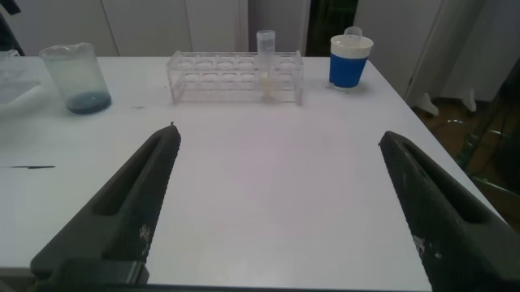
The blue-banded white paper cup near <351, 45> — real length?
Somewhere around 0.116 m.
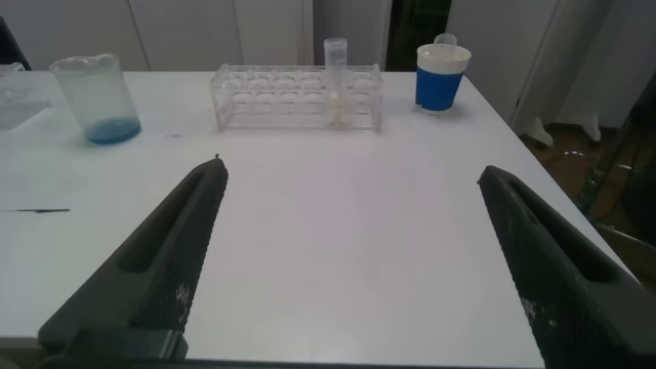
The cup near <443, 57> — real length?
Somewhere around 0.118 m.
